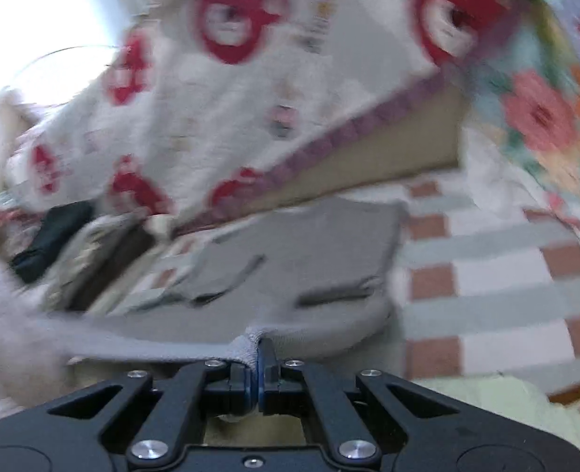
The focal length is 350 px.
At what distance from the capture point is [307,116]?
73.0 centimetres

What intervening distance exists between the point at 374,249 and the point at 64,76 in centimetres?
193.9

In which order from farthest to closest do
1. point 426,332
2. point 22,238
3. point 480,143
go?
point 22,238
point 480,143
point 426,332

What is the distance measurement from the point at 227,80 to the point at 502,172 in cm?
60.0

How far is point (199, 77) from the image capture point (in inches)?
29.47

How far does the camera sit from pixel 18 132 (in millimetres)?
1326

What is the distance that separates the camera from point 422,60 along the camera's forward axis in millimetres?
565

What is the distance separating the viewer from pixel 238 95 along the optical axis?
746mm

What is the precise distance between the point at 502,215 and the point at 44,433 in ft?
1.985

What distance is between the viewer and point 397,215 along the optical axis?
2.023 ft

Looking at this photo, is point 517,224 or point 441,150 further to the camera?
point 441,150

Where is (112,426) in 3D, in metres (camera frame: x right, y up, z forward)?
(-0.036, -0.038, 0.058)

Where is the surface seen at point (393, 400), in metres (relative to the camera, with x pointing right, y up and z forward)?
(0.025, -0.038, 0.074)

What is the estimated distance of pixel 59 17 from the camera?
1.604 metres

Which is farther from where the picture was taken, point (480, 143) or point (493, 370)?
point (480, 143)

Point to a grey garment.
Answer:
(302, 249)

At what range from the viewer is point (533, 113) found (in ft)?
1.694

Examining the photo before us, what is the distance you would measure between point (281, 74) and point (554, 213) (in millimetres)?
580
